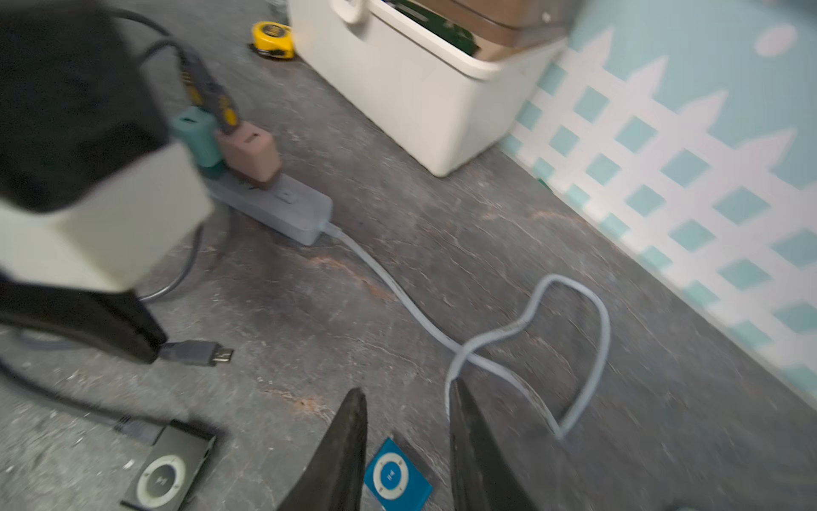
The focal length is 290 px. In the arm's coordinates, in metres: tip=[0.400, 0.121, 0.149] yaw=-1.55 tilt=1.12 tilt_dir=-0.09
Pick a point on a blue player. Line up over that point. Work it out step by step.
Blue player: pixel (396, 480)
Spot straight below the gripper: (362, 445)
Gap right in the image ≈ 0.023 m
Gap up in the image ≈ -0.018 m
Image right, in the arm's axes = (cos(yaw), sin(yaw)) = (cos(-1.55), sin(-1.55)) = (0.021, -1.000)
Image up, in the arm's axes = (-sin(yaw), cos(yaw)) = (1.000, 0.021)
Move = gap right × image right + gap up × image up = 0.023 × (0.021, -1.000) + (-0.018) × (1.000, 0.021) = (-0.018, -0.023) m
Goal = tip + move = (0.400, 0.121) + (-0.018, -0.023) = (0.382, 0.098) m
Distance to move = √((-0.018)² + (-0.023)²) = 0.029 m
Lined up before moving (within 0.02 m)? 0.029 ≥ 0.02, so no
